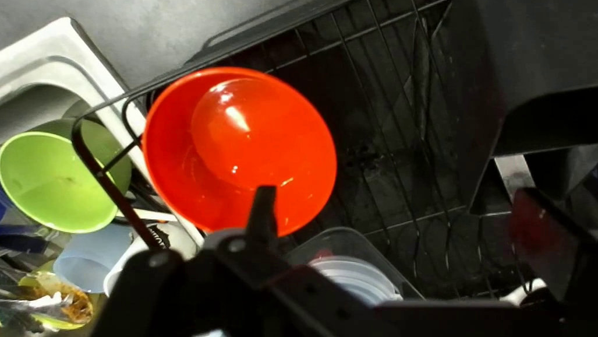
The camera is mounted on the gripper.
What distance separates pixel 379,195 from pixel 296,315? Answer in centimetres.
Approx. 31.3 centimetres.
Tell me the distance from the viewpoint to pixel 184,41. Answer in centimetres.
Approx. 36.7 centimetres.
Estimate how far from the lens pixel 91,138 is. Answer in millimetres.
Approx. 510 millimetres.
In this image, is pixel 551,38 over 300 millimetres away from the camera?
No.
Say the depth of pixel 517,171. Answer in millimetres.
Approx. 260 millimetres.
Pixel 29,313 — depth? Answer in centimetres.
Approx. 68.2 centimetres.
